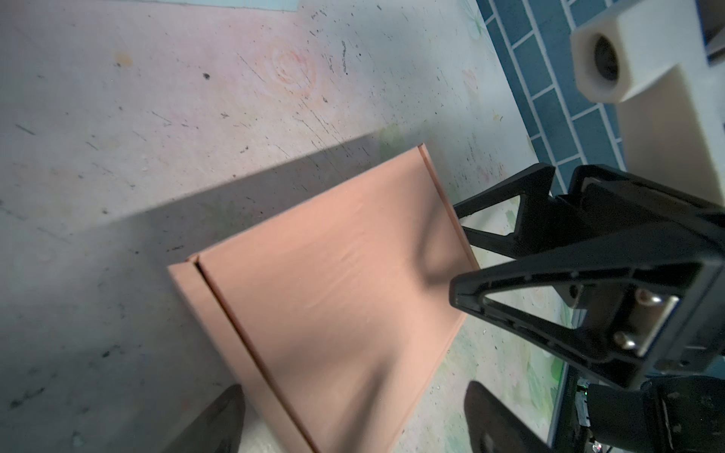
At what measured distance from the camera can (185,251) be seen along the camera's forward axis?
11.4 centimetres

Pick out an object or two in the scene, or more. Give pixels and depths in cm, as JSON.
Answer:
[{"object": "box", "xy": [333, 282], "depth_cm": 10.9}]

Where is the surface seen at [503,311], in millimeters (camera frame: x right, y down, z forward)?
(72, 29, 122)

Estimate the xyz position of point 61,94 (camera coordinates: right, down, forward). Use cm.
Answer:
(-11.5, -5.7, 10.1)

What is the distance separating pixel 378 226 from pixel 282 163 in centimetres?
7.0

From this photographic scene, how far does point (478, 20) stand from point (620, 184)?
0.426m

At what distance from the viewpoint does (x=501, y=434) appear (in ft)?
0.224

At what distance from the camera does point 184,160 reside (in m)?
0.122

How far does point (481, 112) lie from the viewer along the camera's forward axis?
1.142ft

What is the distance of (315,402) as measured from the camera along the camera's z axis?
95 mm

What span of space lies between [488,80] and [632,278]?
40.1 centimetres

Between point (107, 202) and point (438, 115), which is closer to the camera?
point (107, 202)

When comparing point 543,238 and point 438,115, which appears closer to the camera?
point 543,238

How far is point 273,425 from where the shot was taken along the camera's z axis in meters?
0.087

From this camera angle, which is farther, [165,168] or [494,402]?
[165,168]

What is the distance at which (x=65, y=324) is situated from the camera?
0.089m

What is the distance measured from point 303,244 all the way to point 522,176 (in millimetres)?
156

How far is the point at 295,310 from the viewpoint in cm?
9.6
